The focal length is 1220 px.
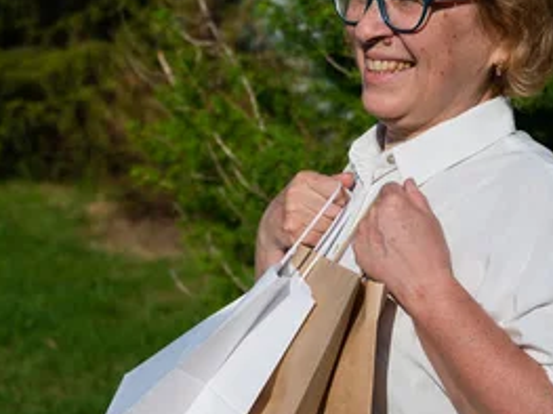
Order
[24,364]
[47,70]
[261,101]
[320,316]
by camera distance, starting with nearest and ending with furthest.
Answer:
[320,316] < [261,101] < [24,364] < [47,70]

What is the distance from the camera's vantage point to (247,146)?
3932 mm

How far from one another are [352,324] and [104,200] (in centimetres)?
891

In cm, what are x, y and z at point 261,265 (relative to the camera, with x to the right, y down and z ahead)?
(-3, 10, 211)

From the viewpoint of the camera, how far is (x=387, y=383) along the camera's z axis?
178 cm

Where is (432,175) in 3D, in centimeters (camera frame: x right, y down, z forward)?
(22, -4, 177)

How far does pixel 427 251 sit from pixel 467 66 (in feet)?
1.04

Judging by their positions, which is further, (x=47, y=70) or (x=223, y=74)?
(x=47, y=70)

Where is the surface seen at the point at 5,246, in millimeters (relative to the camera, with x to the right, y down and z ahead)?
(-2041, 299, 9100)

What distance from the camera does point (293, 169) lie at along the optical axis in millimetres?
3679

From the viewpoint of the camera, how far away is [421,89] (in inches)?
69.9

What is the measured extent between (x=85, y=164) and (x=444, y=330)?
947cm

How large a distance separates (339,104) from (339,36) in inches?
10.2

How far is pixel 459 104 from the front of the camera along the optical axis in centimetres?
181

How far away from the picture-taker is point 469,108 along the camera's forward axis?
71.7 inches

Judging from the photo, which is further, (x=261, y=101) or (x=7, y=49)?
(x=7, y=49)

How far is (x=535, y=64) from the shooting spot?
183 centimetres

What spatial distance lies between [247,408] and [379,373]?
0.24m

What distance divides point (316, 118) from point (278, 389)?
7.78 feet

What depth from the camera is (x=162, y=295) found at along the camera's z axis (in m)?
8.01

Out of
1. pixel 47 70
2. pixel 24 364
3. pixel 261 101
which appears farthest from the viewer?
pixel 47 70

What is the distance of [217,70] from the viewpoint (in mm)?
4627

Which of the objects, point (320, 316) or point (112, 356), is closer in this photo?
point (320, 316)
